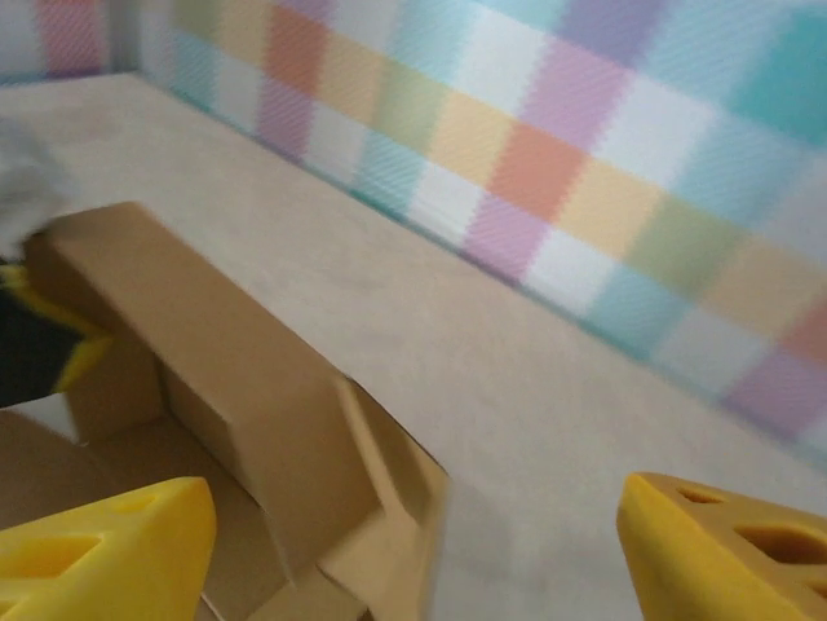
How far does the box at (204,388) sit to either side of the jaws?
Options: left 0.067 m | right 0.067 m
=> left 0.067 m
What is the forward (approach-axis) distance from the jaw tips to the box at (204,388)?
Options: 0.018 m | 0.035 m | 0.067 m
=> 0.067 m
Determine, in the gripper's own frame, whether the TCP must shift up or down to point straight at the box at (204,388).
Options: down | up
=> down
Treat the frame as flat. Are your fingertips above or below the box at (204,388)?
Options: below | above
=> below
